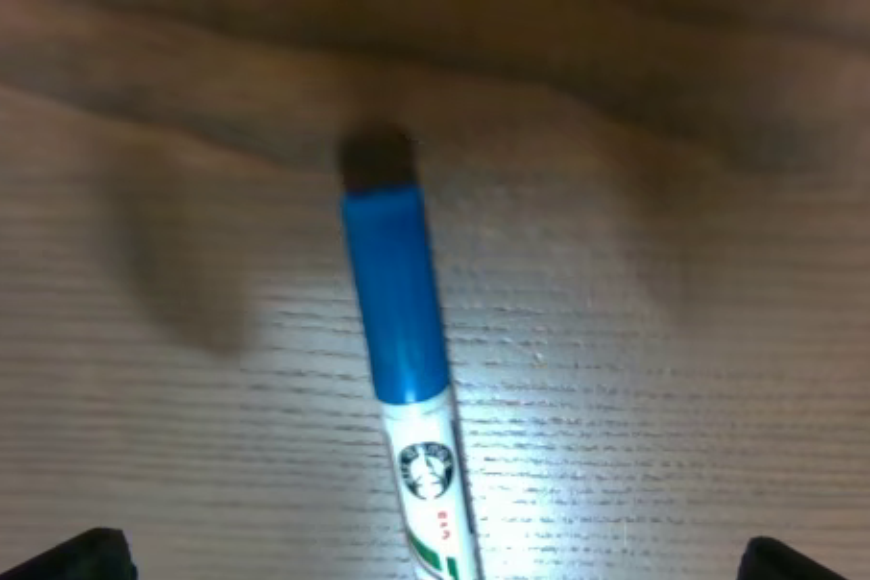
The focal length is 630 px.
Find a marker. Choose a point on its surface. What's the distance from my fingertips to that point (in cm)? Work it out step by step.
Where the fingertips would meet: at (423, 567), depth ≈ 9.5 cm
Marker: at (383, 204), depth ≈ 10.4 cm
Forward = object depth - fingertip depth = 10.4 - 9.5 = 0.9 cm
Right of the fingertips ≈ -0.7 cm
Down from the fingertips ≈ -5.7 cm
Distance = √(forward² + right² + down²) = √(0.9² + (-0.7)² + (-5.7)²) = 5.8 cm
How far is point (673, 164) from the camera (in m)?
0.12
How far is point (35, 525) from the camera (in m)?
0.15
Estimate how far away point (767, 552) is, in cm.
8.8
